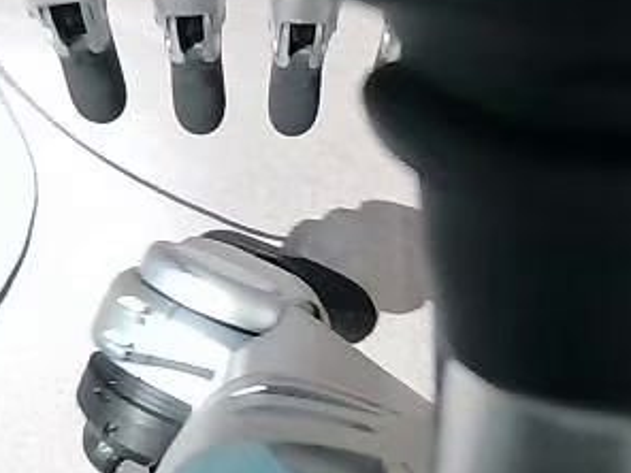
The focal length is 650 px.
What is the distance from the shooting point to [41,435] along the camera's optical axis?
643 mm

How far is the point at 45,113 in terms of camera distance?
0.626 meters

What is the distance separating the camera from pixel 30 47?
24.36 inches

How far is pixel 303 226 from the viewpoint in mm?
661

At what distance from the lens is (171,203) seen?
64.2cm

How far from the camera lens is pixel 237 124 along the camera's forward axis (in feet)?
2.121

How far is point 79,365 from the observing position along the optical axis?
2.106 feet

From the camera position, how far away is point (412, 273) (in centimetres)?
68.2

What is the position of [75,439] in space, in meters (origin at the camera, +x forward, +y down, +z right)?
(0.645, 0.212, -0.251)

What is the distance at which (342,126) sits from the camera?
0.659 m

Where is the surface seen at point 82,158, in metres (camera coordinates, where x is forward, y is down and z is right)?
(0.632, -0.077, -0.231)

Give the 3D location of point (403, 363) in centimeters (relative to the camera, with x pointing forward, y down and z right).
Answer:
(69.6, 13.4, 9.0)
